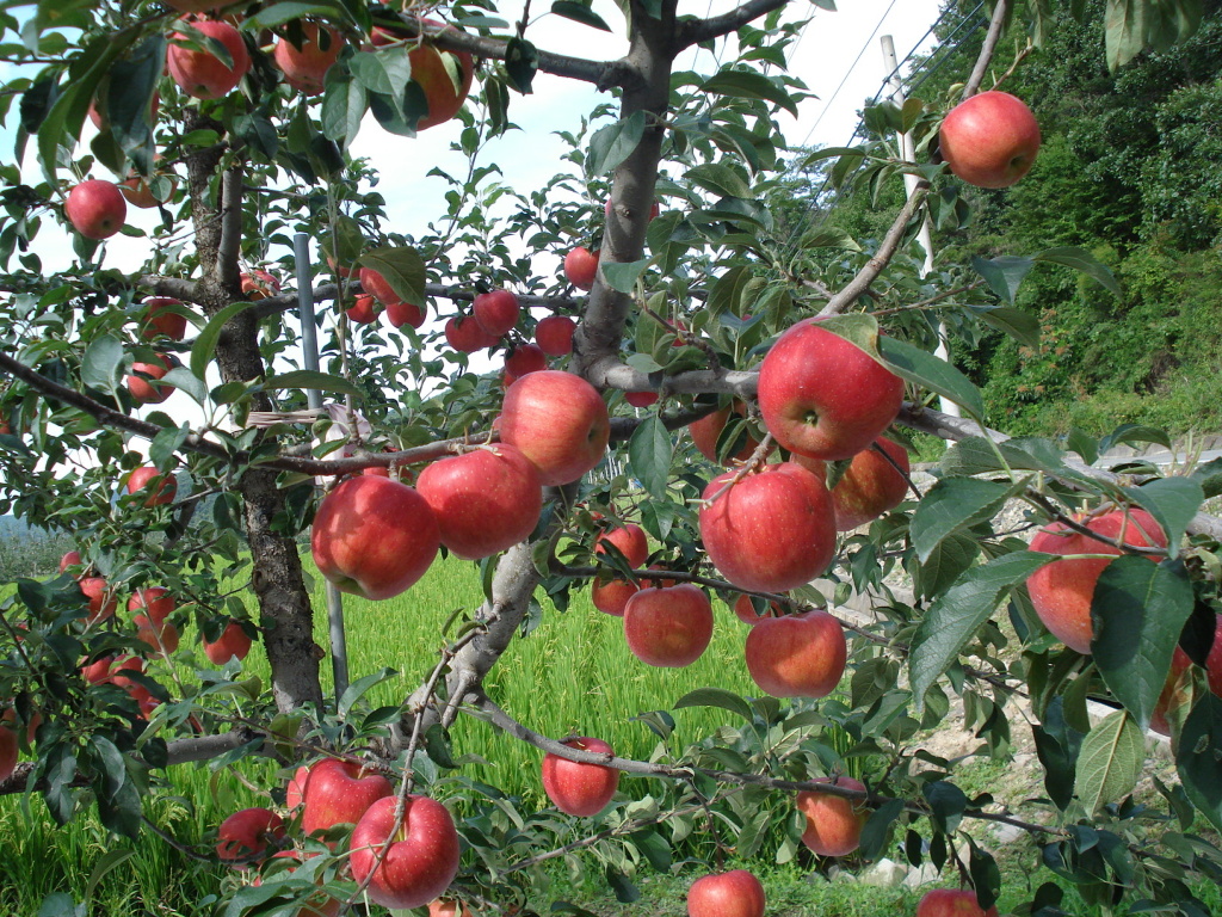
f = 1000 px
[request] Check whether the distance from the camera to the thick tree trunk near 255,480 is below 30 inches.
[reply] no
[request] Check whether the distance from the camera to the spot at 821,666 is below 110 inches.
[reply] yes
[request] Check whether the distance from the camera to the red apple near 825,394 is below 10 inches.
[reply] no
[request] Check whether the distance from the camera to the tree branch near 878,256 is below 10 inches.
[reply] no
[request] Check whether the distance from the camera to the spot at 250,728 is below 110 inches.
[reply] yes
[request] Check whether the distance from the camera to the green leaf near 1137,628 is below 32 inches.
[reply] yes
